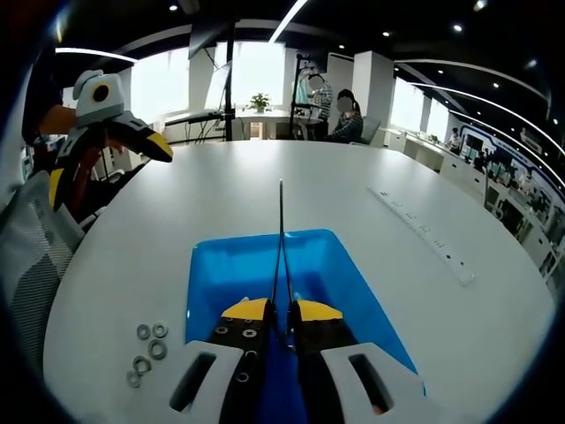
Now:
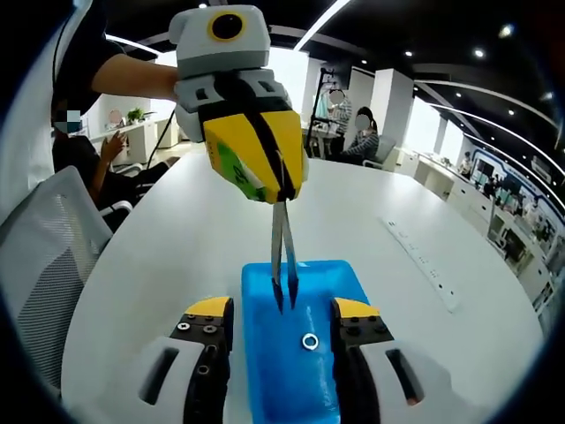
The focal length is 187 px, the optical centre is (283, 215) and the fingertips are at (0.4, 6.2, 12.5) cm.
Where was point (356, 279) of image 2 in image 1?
[344, 251]
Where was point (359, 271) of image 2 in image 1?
[348, 242]
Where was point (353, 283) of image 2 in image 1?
[341, 255]
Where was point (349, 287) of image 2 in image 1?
[336, 261]
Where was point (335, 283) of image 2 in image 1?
[320, 256]
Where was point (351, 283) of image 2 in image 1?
[339, 256]
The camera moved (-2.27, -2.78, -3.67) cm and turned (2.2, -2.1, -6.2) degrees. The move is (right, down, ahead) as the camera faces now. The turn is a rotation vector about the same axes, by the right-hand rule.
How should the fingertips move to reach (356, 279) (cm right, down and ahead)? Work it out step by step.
Same point in image 1: (344, 251)
Lens distortion: too large to triangulate
Depth ≈ 18.4 cm
Right of the camera ≈ 7.9 cm
Down from the camera ≈ 6.9 cm
From the fingertips = (right, down, depth) − fingertips = (7.9, 6.9, 18.4) − (0.4, 6.2, 12.5) = (7.5, 0.7, 5.9) cm
Between the fingers? no
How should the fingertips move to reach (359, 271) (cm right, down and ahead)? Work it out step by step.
Same point in image 1: (348, 242)
Lens distortion: too large to triangulate
Depth ≈ 26.4 cm
Right of the camera ≈ 11.8 cm
Down from the camera ≈ 8.6 cm
From the fingertips = (right, down, depth) − fingertips = (11.8, 8.6, 26.4) − (0.4, 6.2, 12.5) = (11.4, 2.4, 13.9) cm
Between the fingers? no
